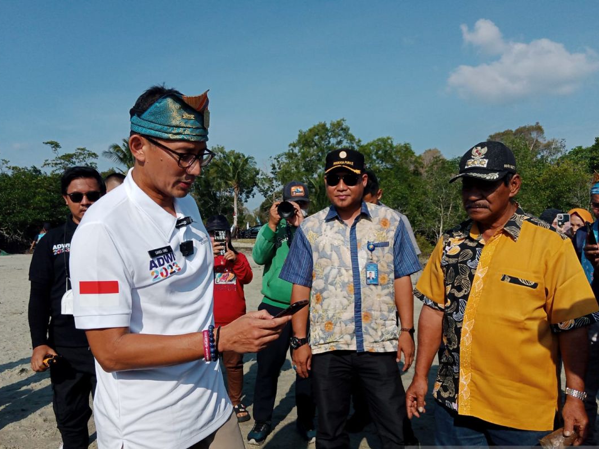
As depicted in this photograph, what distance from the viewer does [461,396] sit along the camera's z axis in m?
2.47

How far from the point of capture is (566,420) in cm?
226

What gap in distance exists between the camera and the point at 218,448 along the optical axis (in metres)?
2.02

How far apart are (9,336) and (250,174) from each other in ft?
128

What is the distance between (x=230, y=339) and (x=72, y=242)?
0.69 m

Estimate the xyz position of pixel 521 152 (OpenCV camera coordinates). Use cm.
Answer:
(1927, -627, 3830)

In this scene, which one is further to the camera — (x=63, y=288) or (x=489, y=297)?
(x=63, y=288)

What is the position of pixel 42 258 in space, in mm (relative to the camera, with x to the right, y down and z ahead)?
(-1910, 252, 3294)

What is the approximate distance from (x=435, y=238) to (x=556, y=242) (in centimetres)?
2911

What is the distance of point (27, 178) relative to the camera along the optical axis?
35595mm

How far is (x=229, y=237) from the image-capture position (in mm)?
4915

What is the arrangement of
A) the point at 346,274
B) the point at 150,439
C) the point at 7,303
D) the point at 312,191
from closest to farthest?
1. the point at 150,439
2. the point at 346,274
3. the point at 7,303
4. the point at 312,191

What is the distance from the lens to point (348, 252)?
3.27 m

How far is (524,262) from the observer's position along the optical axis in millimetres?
2325

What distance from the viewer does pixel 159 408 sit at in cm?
178

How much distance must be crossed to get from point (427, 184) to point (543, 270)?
29.9 meters

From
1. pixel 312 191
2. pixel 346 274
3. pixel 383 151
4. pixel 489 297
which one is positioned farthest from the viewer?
pixel 383 151

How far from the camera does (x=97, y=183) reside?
3.43 metres

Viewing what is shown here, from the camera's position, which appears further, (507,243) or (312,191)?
(312,191)

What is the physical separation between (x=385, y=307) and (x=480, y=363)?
34.3 inches

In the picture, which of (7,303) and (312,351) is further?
(7,303)

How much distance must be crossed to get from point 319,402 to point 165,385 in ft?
5.35

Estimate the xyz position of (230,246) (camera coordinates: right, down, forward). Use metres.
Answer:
(-0.76, 0.24, 4.84)
